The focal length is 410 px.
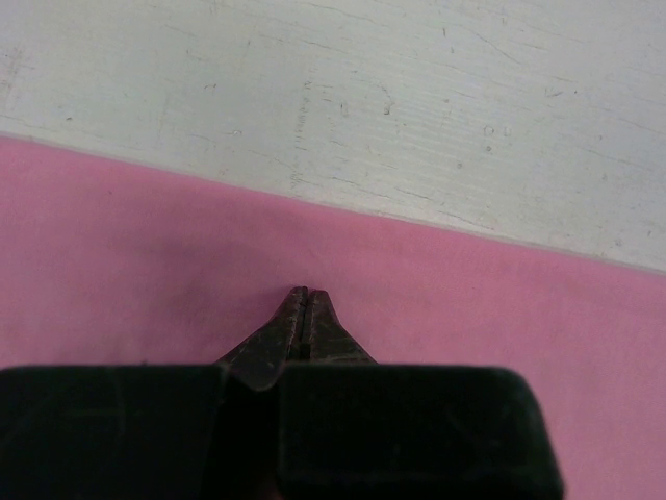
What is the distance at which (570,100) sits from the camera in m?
0.166

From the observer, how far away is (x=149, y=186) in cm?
15.1

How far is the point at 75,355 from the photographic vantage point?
0.146 meters

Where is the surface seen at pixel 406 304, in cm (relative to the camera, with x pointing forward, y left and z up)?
(15.7, -3.1, -1.9)

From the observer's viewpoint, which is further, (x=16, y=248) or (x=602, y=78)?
(x=602, y=78)

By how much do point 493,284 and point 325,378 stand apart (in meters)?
0.143

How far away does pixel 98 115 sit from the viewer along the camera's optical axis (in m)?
0.150

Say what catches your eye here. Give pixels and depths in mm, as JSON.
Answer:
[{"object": "pink cloth", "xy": [156, 239], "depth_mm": 150}]

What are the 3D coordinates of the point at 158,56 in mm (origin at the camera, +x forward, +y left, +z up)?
(152, 63, 74)

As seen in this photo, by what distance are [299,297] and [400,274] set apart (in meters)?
0.045

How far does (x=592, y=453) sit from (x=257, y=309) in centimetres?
14.5

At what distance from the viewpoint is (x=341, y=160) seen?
0.157 meters

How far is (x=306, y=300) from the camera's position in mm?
135

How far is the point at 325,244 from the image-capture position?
0.155 meters

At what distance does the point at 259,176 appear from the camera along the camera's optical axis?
0.506 feet
